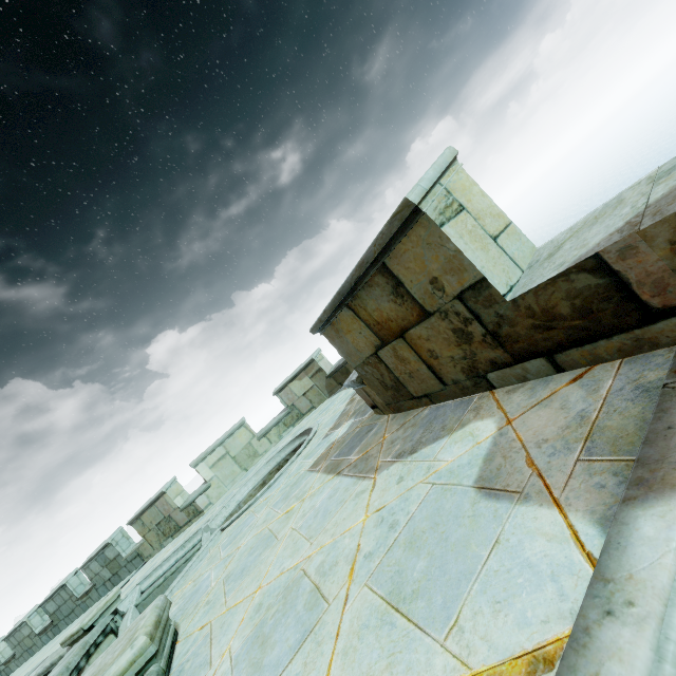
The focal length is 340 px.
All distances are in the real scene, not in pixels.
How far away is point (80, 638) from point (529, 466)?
10.2 m

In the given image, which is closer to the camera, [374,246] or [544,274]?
[544,274]

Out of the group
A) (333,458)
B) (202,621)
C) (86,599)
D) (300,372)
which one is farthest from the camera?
(86,599)

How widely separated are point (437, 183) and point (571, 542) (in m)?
2.02

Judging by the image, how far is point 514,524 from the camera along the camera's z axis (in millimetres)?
1427

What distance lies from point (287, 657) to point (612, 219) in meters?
2.84

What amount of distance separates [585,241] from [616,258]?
0.86 ft

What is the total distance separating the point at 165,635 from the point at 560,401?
3953 millimetres

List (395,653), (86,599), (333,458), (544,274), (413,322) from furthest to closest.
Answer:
(86,599) → (333,458) → (413,322) → (544,274) → (395,653)

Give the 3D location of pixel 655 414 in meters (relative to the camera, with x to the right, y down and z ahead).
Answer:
(1.16, 0.28, 1.24)

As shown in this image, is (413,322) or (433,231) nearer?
(433,231)

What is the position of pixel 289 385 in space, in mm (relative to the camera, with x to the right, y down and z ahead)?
(-1717, 1680, 12078)

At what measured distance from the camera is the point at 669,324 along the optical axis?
61.3 inches

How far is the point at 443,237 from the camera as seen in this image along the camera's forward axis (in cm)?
211

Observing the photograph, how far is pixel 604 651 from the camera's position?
0.80m

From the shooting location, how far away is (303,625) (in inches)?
76.5

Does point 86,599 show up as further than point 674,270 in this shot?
Yes

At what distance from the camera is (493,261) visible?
2.14 meters

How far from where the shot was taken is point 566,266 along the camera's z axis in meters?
1.74

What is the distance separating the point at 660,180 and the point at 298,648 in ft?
9.72

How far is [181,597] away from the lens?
4477 millimetres

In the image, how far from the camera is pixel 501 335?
7.42 ft

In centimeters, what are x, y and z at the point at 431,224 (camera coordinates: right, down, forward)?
(58, -71, 211)
